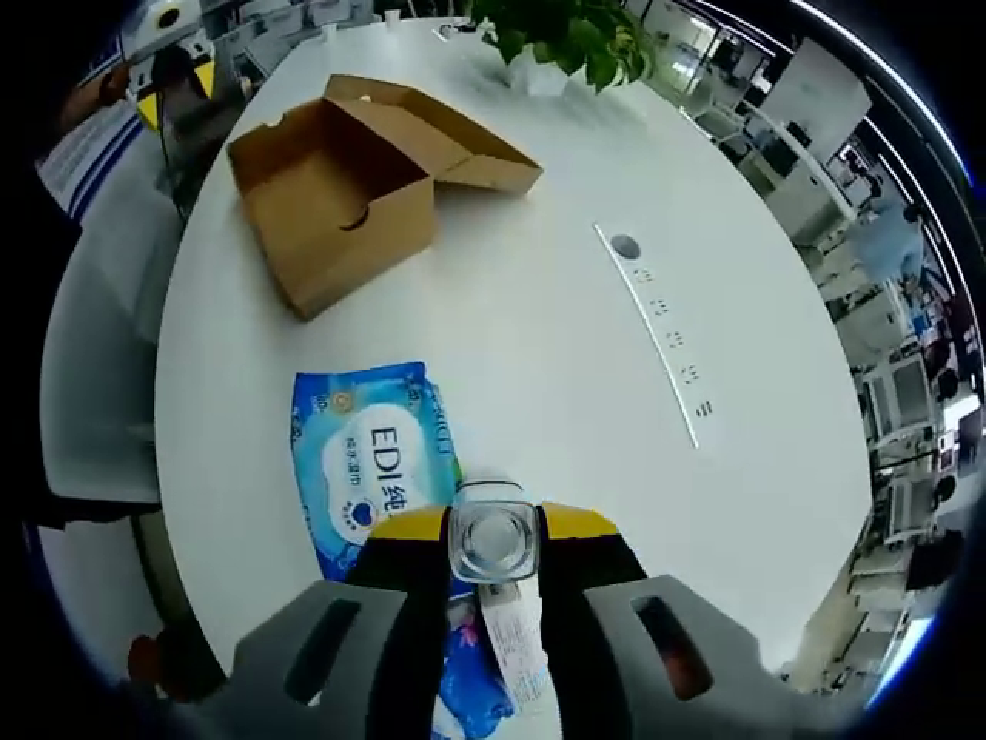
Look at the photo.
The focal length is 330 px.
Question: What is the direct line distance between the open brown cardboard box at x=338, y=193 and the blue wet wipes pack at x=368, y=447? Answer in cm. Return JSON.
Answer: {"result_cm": 31.5}

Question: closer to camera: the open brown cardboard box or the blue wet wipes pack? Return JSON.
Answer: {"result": "blue wet wipes pack"}

